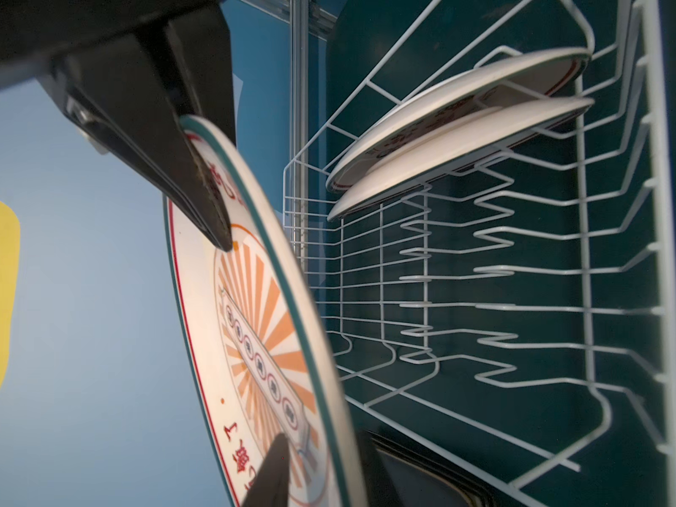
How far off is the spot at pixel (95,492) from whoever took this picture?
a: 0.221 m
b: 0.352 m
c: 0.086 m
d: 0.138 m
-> b: 0.352 m
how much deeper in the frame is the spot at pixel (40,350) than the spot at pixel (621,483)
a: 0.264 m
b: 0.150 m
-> b: 0.150 m
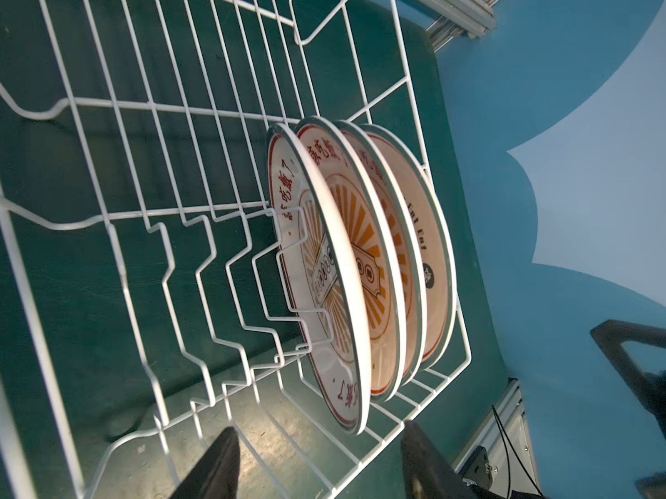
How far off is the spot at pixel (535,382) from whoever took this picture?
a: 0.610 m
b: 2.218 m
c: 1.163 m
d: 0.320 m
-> a: 0.610 m
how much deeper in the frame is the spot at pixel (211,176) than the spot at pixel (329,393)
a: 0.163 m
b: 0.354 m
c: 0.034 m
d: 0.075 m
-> c: 0.034 m
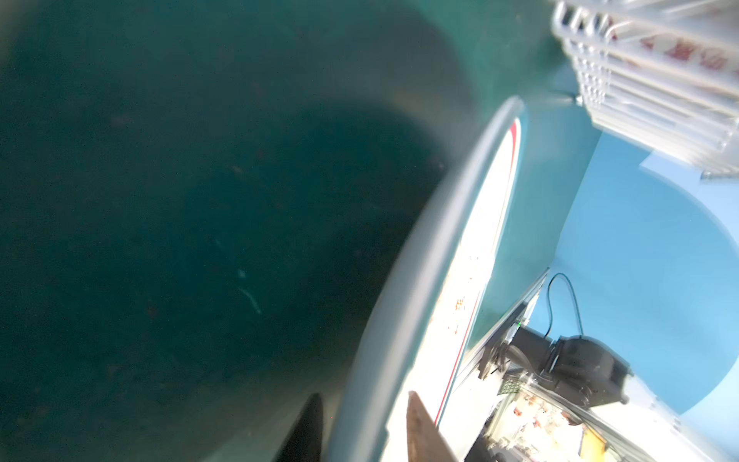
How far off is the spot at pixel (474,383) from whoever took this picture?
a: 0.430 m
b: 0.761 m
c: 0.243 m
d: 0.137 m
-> a: 0.430 m
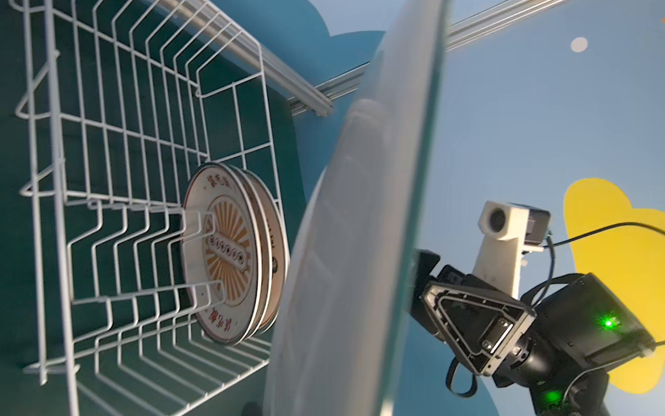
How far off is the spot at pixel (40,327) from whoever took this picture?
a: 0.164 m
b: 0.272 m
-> b: 0.272 m
